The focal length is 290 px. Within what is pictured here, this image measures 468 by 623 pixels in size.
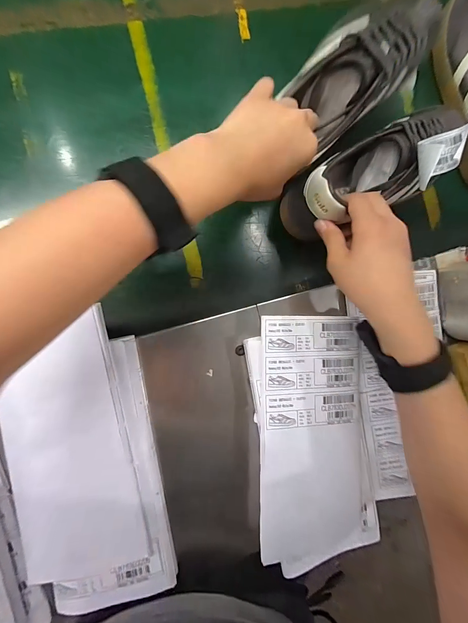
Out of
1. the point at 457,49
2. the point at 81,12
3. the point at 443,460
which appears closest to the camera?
the point at 443,460

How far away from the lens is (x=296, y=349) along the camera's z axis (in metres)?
0.33

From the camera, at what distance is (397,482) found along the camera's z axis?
36.2 cm

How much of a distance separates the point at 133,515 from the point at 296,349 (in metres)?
0.23

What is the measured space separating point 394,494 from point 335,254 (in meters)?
0.29

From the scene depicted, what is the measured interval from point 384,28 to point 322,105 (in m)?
0.08

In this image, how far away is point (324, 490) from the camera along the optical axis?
33.9cm

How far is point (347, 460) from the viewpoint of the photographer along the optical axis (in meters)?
0.35

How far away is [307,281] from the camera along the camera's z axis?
1.265ft

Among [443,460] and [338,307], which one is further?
[338,307]

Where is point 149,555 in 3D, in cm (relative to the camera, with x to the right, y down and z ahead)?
(-8.4, 23.8, 30.5)

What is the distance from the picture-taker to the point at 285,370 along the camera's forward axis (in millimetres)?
327

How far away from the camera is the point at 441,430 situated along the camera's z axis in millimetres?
272

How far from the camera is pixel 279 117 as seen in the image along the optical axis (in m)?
0.21

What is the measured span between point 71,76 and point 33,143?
0.10m

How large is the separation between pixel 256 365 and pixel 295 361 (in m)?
0.04

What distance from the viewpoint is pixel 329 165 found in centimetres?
31.1

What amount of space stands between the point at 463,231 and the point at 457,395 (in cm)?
30.4

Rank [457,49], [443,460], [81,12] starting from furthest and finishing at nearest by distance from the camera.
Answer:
1. [457,49]
2. [81,12]
3. [443,460]

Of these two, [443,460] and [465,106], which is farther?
[465,106]

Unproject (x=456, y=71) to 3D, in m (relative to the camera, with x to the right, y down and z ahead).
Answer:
(0.298, -0.325, 0.384)

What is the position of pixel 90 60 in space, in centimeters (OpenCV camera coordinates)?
(-17.4, -30.6, 33.0)

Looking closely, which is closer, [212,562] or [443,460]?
[443,460]
